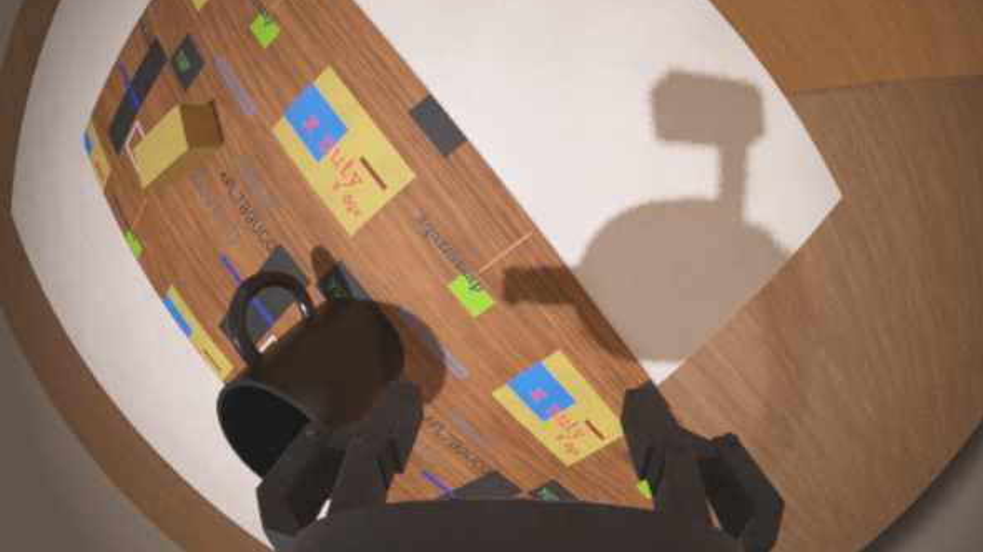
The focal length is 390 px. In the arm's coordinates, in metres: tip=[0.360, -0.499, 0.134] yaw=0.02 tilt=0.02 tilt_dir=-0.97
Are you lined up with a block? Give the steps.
Block: at (177, 145)
Where the gripper would land: (523, 285)
Offset right in the image ≈ -0.222 m
Offset up in the image ≈ 0.095 m
Image right, in the arm's axes = (cos(yaw), sin(yaw)) = (cos(0.02), sin(0.02)) = (1.000, 0.020)
Image up, in the arm's axes = (-sin(yaw), cos(yaw)) = (-0.020, 1.000)
Move = offset right * image right + offset up * image up = -0.222 * (1.000, 0.020) + 0.095 * (-0.020, 1.000) = (-0.224, 0.091) m
Goal = tip + move = (0.360, -0.499) + (-0.224, 0.091) = (0.136, -0.408) m
Length of the move = sqrt((-0.224)^2 + 0.091^2) = 0.242 m
Lined up (within 0.02 m)? 0.242 >= 0.02, so no
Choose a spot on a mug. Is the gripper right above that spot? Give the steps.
Mug: at (303, 371)
Where the gripper would land: (523, 285)
Offset right in the image ≈ -0.098 m
Offset up in the image ≈ -0.016 m
Image right, in the arm's axes = (cos(yaw), sin(yaw)) = (cos(0.02), sin(0.02)) = (1.000, 0.020)
Image up, in the arm's axes = (-sin(yaw), cos(yaw)) = (-0.020, 1.000)
Move = offset right * image right + offset up * image up = -0.098 * (1.000, 0.020) + (-0.016) * (-0.020, 1.000) = (-0.098, -0.018) m
Goal = tip + move = (0.360, -0.499) + (-0.098, -0.018) = (0.262, -0.517) m
Length of the move = sqrt((-0.098)^2 + (-0.018)^2) = 0.100 m
Lined up (within 0.02 m)? 0.100 >= 0.02, so no
